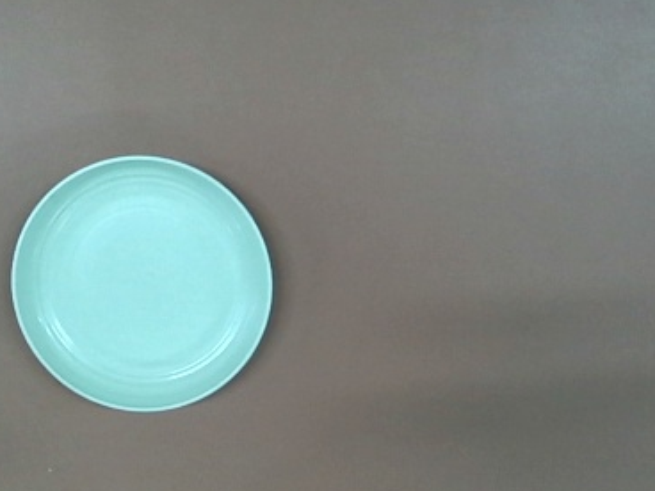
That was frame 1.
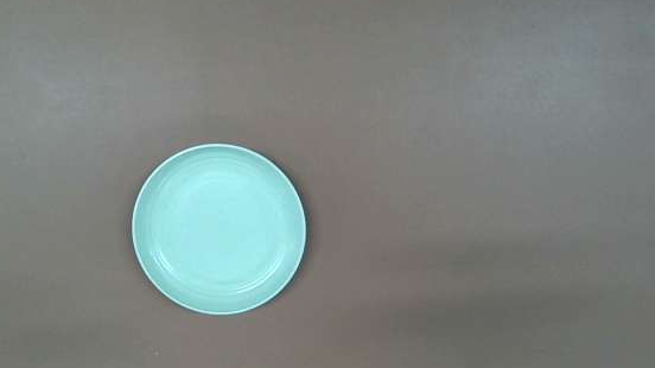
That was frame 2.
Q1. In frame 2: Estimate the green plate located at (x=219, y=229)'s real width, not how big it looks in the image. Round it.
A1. 8 inches

